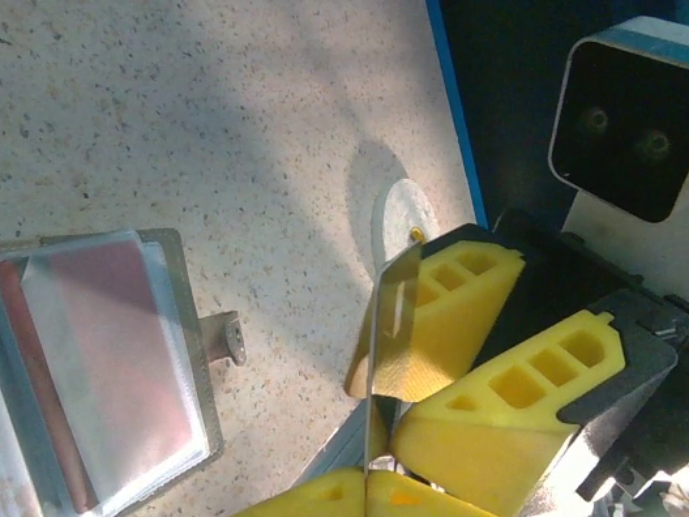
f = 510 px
To fit around the red card, the fingers should spread 4.5 cm.
Taking depth into account, the red card seen at (111, 340) and the card holder seen at (85, 366) are 1.3 cm apart.
The longest side of the red card is approximately 8.5 cm.
